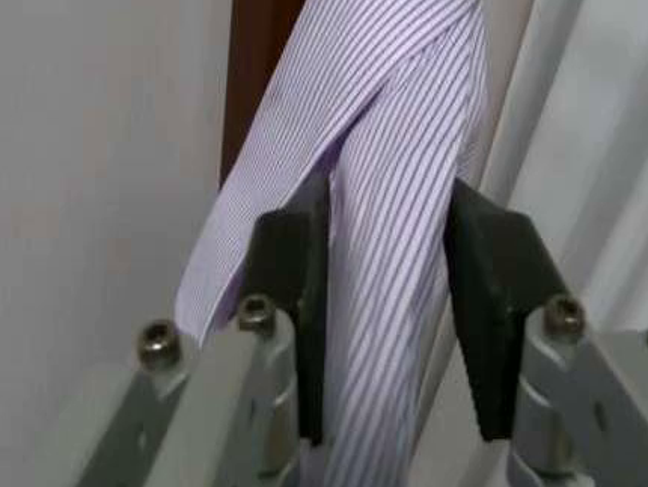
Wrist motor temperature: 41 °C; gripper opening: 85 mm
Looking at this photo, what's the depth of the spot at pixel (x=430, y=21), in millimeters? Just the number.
129
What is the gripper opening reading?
85 mm
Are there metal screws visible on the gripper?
Yes, there are metal screws on the gripper.
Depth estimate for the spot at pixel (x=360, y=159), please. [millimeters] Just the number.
132
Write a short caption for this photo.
Robot gripper around purple-and-white striped cloth
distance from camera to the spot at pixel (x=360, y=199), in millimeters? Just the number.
129
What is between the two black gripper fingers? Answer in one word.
Fabric
